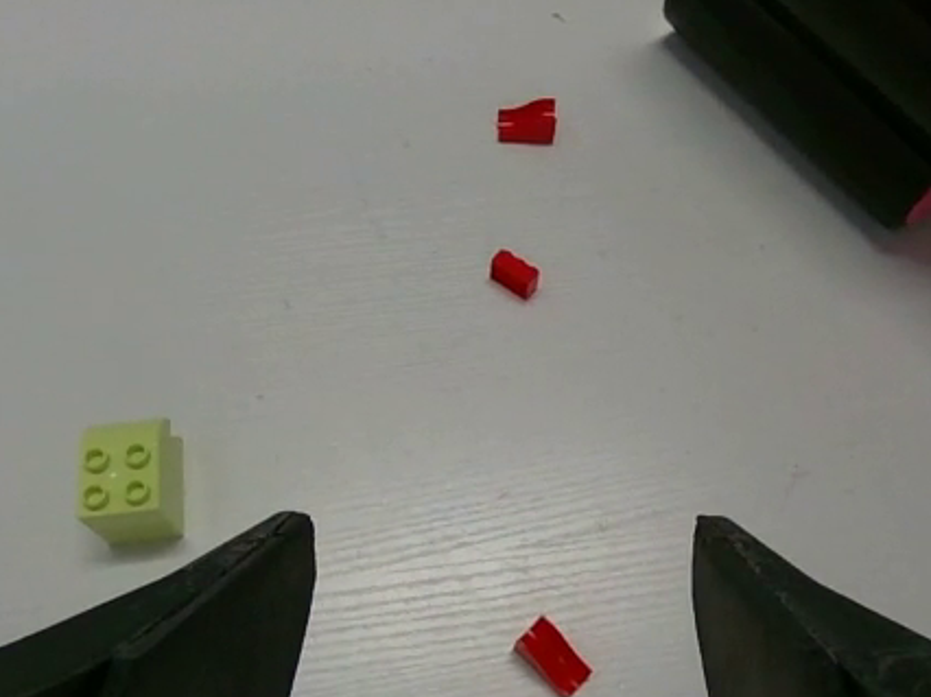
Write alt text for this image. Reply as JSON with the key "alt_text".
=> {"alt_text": "Small red pieces and a light green studded toy brick on a whitish table, with dark gripper fingers at the bottom edge"}
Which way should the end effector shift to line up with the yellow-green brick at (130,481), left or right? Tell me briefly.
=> Left, no doubt.
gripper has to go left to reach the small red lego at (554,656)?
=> Nope
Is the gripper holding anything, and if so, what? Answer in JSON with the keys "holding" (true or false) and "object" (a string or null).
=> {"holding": false, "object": null}
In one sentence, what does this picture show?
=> A pale tabletop with a few small red pieces and a yellow-green toy brick scattered on it, seen between two dark gripper fingers, with a black object in the upper right corner.
